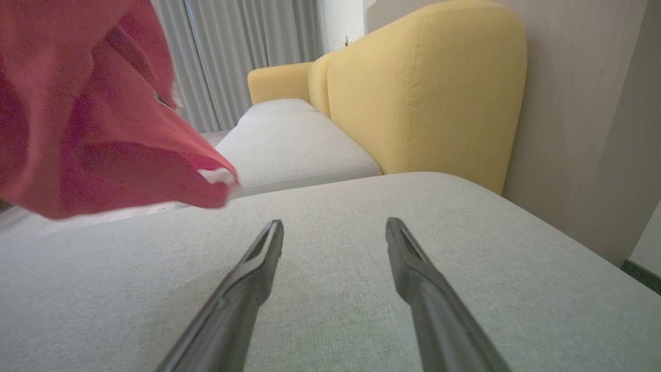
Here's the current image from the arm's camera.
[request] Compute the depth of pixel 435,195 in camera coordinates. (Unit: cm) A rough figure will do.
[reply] 40
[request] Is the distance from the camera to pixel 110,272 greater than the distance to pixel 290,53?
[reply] no
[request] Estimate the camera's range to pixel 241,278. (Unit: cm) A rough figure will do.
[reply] 8
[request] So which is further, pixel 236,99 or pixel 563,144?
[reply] pixel 236,99
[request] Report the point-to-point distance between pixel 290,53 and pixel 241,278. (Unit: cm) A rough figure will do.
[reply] 388
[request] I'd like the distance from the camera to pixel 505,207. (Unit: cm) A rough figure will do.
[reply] 36
